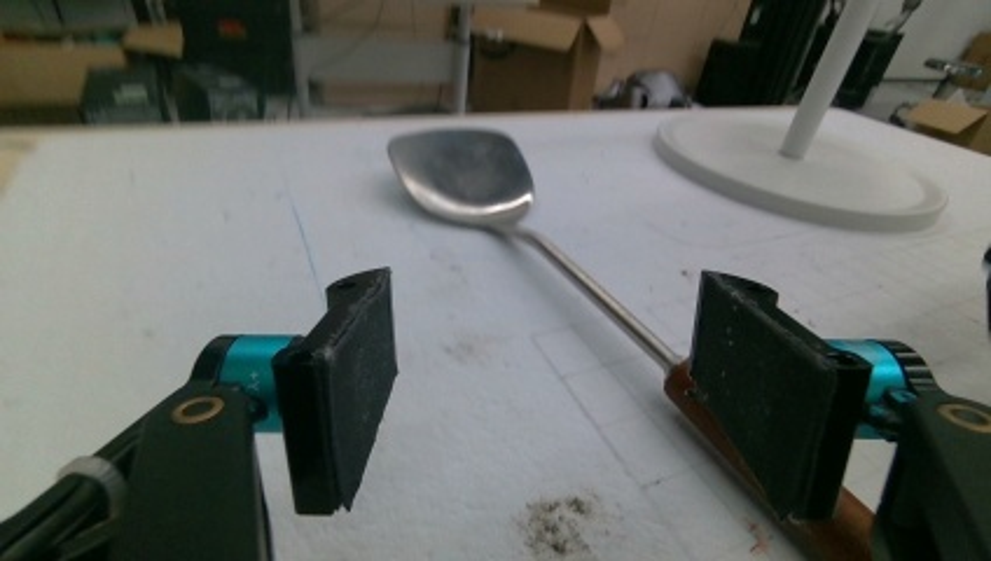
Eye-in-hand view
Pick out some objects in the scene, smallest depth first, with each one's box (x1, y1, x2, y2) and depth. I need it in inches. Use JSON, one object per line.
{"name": "white round stand", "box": [654, 110, 947, 231], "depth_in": 15.1}
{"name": "brown cardboard box", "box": [0, 42, 126, 124], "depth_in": 70.7}
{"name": "brown cardboard box", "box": [470, 7, 624, 112], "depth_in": 88.7}

